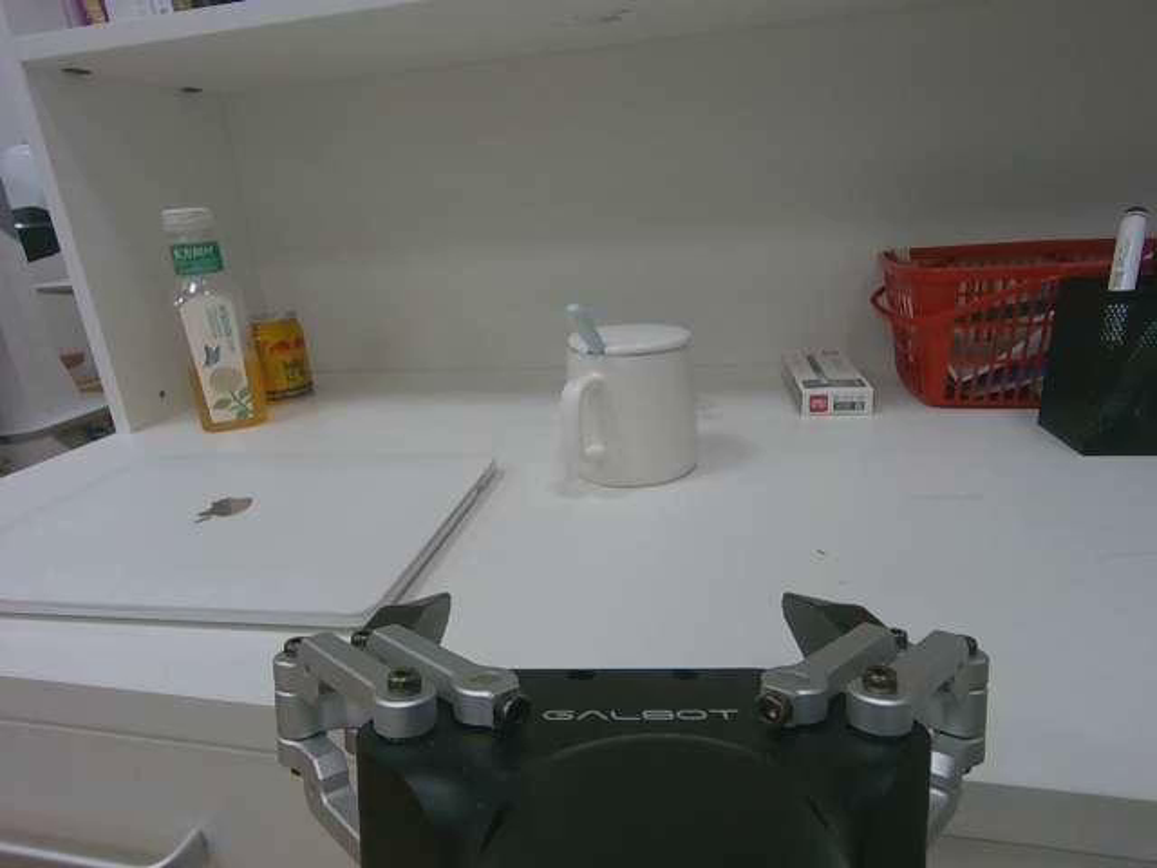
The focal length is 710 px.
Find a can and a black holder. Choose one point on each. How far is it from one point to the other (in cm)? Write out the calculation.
Can: at (279, 335), depth: about 73.4 cm
Black holder: at (1098, 402), depth: about 46.1 cm
Offset in the image plane: about 65.6 cm
Depth offset = 73.4 - 46.1 = 27.3 cm
Distance = sqrt(offset in the image plane^2 + depth offset^2) = sqrt(65.6^2 + 27.3^2) = 71.1 cm
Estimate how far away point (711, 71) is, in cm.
68.4
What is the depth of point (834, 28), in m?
0.65
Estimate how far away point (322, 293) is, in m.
0.86
